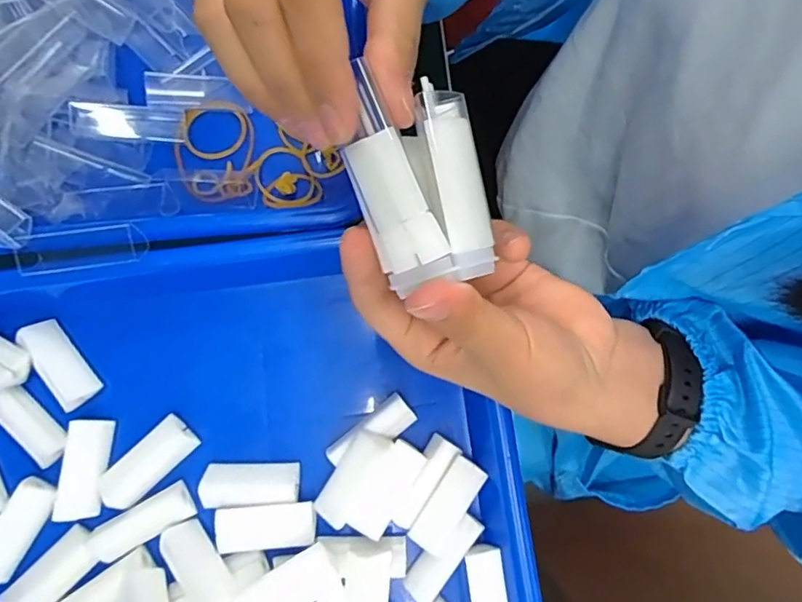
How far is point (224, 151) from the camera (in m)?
0.324
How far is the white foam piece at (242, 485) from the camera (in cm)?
28.5
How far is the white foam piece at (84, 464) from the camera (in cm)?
27.9
